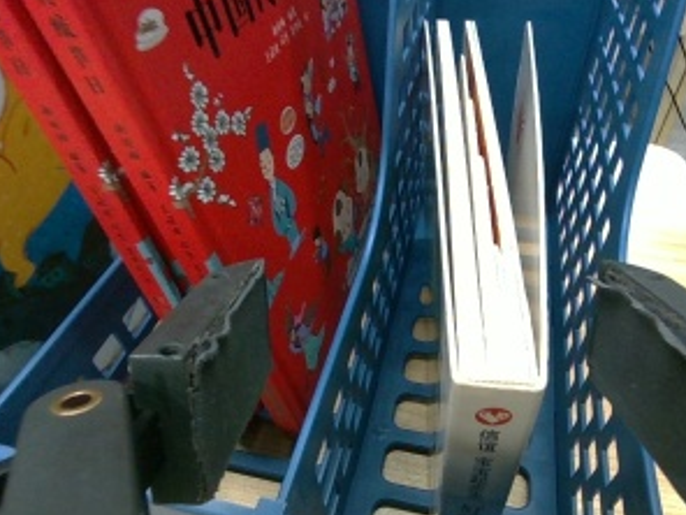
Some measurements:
Prompt: From the camera, how far is the spot at (307, 103)? Answer in a sentence.
Response: The camera is 19.9 centimetres from the spot at (307, 103).

Prompt: I want to know how far the spot at (191, 96) is from the spot at (677, 98). Answer in a sentence.
Response: I get 154.4 centimetres.

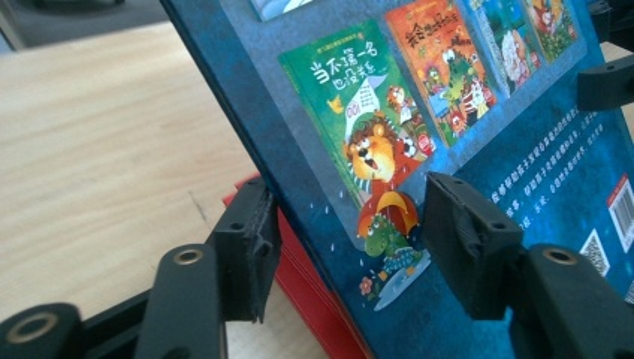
Prompt: From the camera, how far is the red book @ (313, 299)? Answer in a sentence.
Response: The camera is 18.5 centimetres from the red book @ (313, 299).

Prompt: I want to know how far the red book @ (313, 299) is from the spot at (205, 138). Answer in a sentence.
Response: I get 17.5 centimetres.

